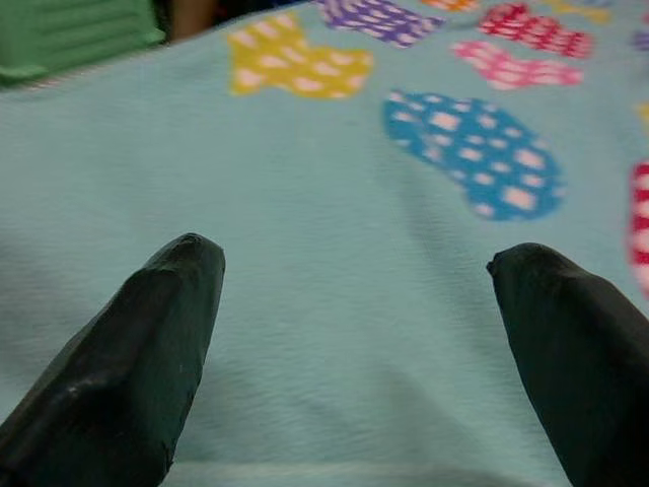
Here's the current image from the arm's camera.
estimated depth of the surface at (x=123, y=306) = 6.5 cm
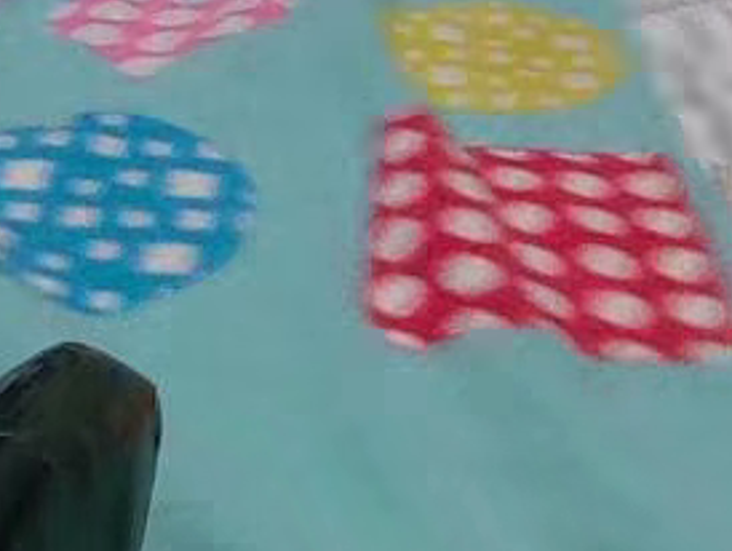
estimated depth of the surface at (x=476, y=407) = 32.2 cm
